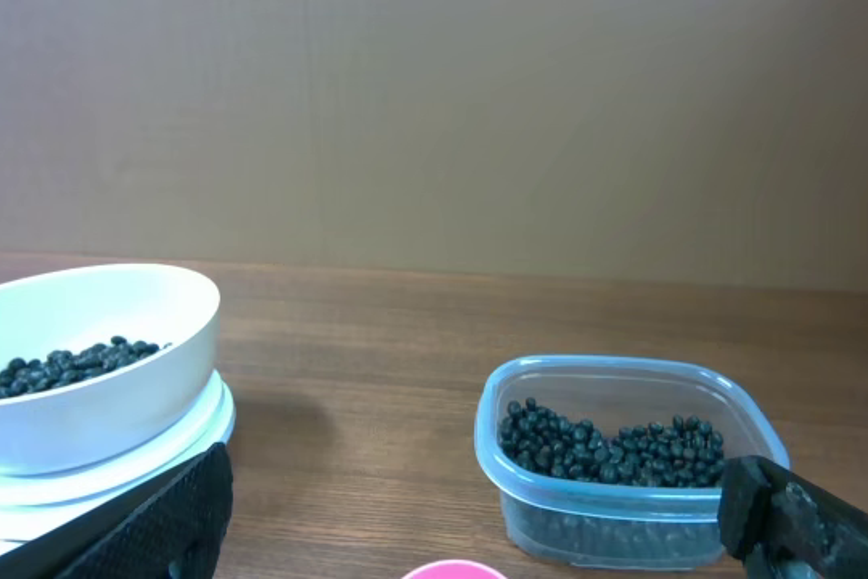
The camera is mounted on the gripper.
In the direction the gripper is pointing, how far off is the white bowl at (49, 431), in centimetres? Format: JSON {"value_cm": 12.8}
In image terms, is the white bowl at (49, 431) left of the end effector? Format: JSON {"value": true}
